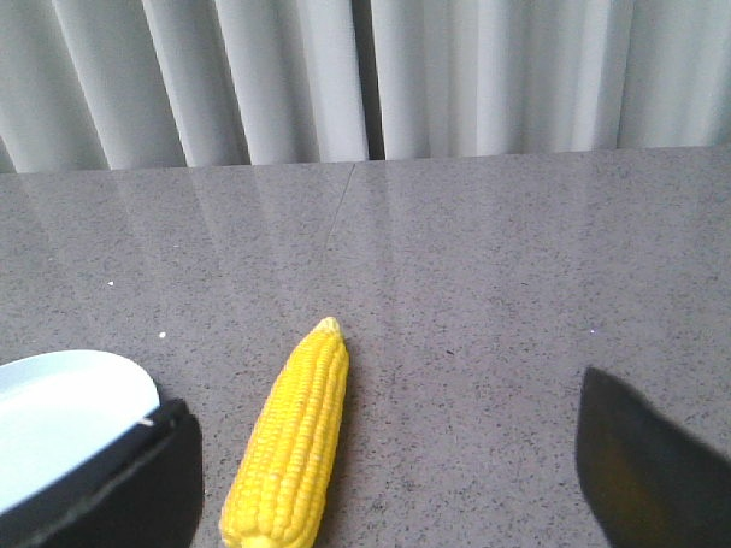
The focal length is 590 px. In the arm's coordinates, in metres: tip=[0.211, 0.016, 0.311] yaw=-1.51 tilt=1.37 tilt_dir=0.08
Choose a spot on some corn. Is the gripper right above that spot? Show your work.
Corn: at (273, 505)
Going straight down, the gripper lands: below the picture
Offset right in the picture: about -0.074 m
Offset up in the picture: about 0.104 m
Picture right, in the arm's axes = (cos(yaw), sin(yaw)) = (cos(-1.51), sin(-1.51)) = (0.061, -0.998)
Picture up, in the arm's axes = (-sin(yaw), cos(yaw)) = (0.998, 0.061)
Move = offset right * picture right + offset up * picture up = -0.074 * (0.061, -0.998) + 0.104 * (0.998, 0.061) = (0.099, 0.080) m
New position = tip + move = (0.211, 0.016) + (0.099, 0.080) = (0.310, 0.096) m
Length of the move = sqrt(0.099^2 + 0.080^2) = 0.127 m
Lined up (within 0.02 m)? 0.127 >= 0.02, so no
